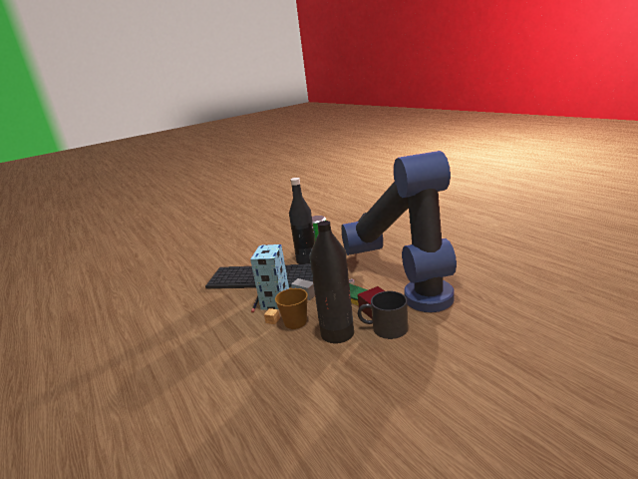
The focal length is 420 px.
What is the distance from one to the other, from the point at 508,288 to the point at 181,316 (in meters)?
0.953

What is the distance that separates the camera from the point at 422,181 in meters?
1.034

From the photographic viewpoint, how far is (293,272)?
1401mm

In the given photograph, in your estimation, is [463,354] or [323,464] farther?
[463,354]

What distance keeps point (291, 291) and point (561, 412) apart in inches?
26.71

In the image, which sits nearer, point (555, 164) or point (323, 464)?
point (323, 464)

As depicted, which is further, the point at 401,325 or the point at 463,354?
the point at 401,325

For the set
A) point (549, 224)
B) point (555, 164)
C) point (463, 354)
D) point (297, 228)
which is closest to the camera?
point (463, 354)

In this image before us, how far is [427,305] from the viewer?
3.692 ft

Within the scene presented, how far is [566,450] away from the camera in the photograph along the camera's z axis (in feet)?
2.391

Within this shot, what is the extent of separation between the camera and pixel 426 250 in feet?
3.598

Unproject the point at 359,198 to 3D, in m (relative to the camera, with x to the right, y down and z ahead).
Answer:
(0.195, -0.200, 2.046)

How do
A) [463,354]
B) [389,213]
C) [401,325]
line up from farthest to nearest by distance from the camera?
[389,213] → [401,325] → [463,354]

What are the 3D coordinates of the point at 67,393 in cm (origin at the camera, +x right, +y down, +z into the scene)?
(-60.4, 37.0, 101.6)

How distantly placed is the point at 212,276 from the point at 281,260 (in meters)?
0.335

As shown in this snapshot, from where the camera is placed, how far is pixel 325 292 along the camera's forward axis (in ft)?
3.304

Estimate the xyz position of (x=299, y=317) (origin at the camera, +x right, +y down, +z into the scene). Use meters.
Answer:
(-0.052, 0.208, 1.125)

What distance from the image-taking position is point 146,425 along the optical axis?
2.934 feet

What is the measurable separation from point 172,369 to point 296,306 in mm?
342

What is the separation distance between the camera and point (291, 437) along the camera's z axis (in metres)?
0.822

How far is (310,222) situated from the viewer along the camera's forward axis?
4.676ft

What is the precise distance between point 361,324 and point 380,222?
30.0 centimetres

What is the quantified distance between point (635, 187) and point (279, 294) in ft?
5.209
